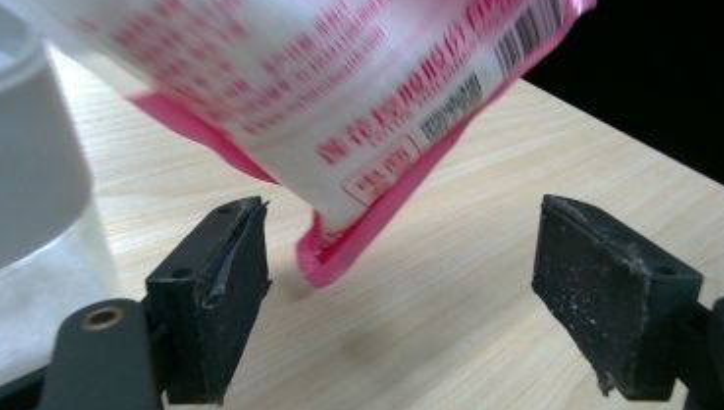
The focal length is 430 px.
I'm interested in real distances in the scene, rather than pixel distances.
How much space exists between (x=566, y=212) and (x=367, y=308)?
0.10 meters

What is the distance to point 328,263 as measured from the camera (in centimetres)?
14.3

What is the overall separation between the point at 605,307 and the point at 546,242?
0.072ft

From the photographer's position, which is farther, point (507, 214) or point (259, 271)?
point (507, 214)

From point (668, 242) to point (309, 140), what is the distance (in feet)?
0.79

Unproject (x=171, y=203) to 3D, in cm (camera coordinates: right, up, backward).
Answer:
(-8.9, 0.1, -20.1)

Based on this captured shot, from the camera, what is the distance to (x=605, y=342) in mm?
77

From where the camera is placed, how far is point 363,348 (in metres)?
0.16

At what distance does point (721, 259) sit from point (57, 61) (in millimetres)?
433

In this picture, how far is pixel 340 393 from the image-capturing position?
0.15 m

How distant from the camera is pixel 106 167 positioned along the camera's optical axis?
0.21 metres

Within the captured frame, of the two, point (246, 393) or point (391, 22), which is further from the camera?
point (246, 393)

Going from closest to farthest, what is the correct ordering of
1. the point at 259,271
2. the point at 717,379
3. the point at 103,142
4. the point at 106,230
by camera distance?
the point at 717,379 → the point at 259,271 → the point at 106,230 → the point at 103,142

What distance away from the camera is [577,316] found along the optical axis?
0.282 feet

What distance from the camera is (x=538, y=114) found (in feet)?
1.19

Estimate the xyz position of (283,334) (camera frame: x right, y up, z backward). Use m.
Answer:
(-0.029, -0.048, -0.159)

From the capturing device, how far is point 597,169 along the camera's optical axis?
30.3 centimetres

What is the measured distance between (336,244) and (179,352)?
74 mm

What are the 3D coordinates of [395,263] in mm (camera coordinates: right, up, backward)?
(16, -27, -197)

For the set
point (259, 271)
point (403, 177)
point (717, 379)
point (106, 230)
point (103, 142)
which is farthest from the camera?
point (103, 142)

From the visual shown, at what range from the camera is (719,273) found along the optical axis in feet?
0.77

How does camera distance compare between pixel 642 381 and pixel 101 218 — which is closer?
pixel 642 381
